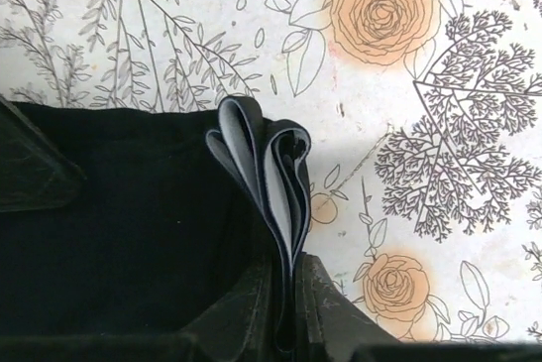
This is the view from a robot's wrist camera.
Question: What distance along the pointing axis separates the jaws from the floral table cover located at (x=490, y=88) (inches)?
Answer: About 2.2 in.

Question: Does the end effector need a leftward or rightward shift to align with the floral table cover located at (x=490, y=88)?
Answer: Right.

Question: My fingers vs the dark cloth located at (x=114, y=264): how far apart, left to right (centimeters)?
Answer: 6.9 cm to the left.

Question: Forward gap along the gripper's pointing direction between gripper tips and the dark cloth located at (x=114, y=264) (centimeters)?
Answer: About 0.9 cm.

